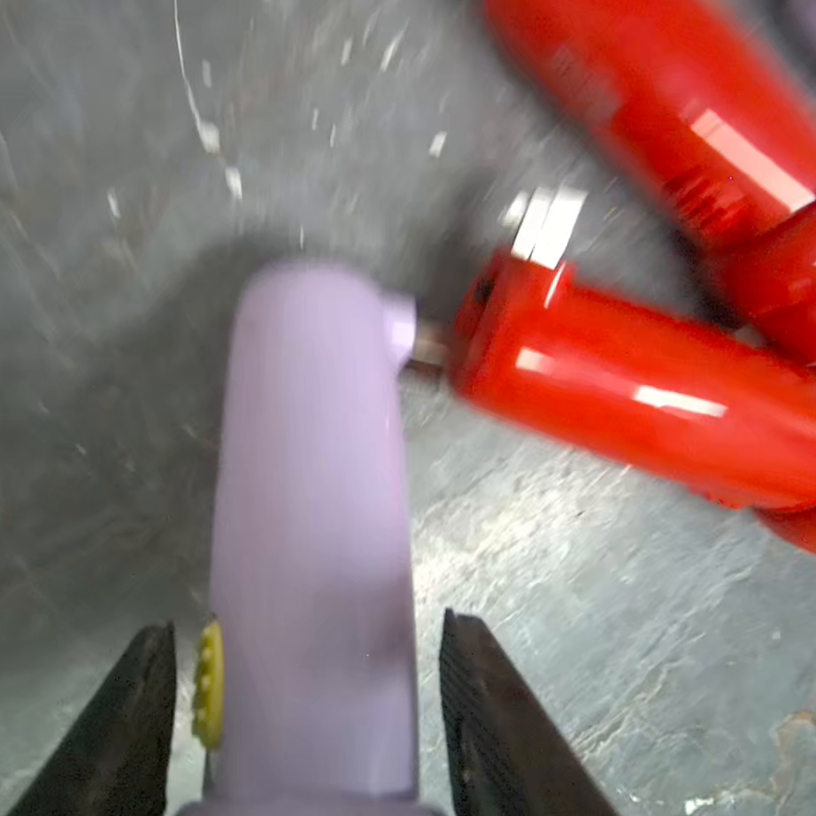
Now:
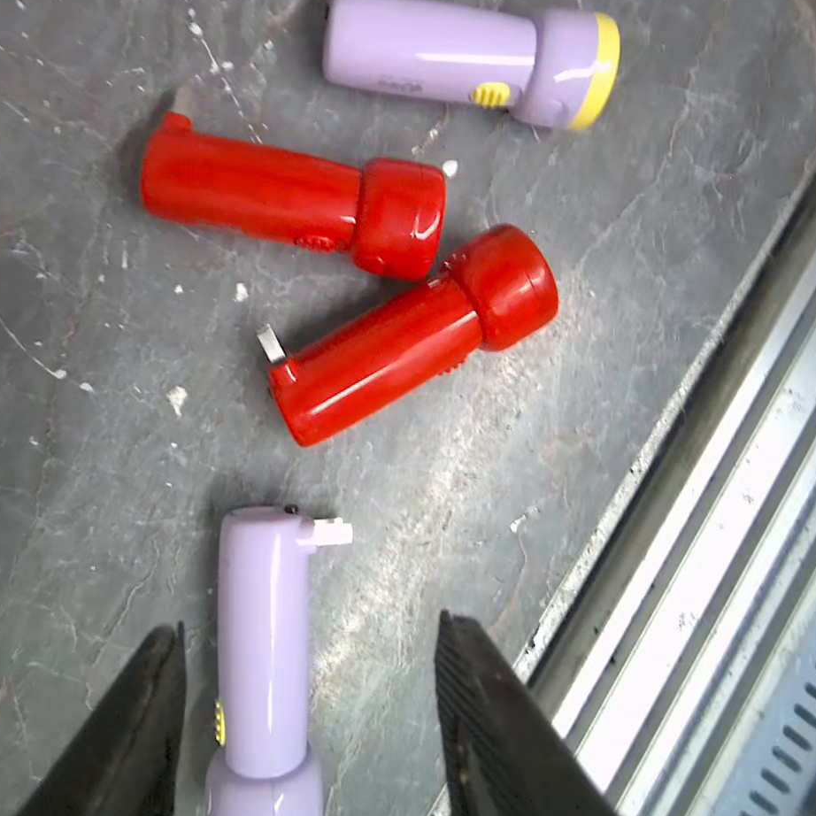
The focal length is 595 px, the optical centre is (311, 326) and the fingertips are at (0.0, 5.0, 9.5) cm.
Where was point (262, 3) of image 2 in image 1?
out of view
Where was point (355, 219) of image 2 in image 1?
[800, 207]
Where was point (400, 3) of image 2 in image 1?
out of view
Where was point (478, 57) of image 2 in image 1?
out of view
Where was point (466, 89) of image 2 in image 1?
out of view
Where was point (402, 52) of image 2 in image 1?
out of view
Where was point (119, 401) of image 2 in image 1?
[268, 238]
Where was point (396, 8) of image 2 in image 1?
out of view
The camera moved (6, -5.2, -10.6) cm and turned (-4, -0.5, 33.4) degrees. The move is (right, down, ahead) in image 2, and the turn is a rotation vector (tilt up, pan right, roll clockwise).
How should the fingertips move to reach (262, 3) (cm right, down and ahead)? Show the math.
Same point in image 1: out of view, so can't triangulate
Depth by eye ≈ 27.2 cm
Right of the camera ≈ -2.2 cm
Down from the camera ≈ -13.8 cm
Offset = (right, down, depth) − fingertips = (-2.2, -13.8, 27.2) − (0.0, 5.0, 9.5) = (-2.2, -18.8, 17.7) cm
Between the fingers? no
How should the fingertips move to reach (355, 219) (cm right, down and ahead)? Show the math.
Same point in image 1: (800, 207)
Lens distortion: small
Without the rotation = (800, 207) rotated by (4, 0.5, -33.4) degrees = (660, -99)
Shift in y = -99 − 219 = -318 px
Pixels from centre = -99 − 326 = -425 px
Depth = (focal length × move down − pixels from centre × move ahead) / shift = (595 × (-5.2) − (-425) × (-10.6)) / (-318) = (-3094 − 4505) / (-318) = -7599 / (-318) = 23.9 cm
Right of the camera ≈ 1.8 cm
Down from the camera ≈ -4.0 cm
Offset = (right, down, depth) − fingertips = (1.8, -4.0, 23.9) − (0.0, 5.0, 9.5) = (1.8, -9.0, 14.4) cm
Between the fingers? no
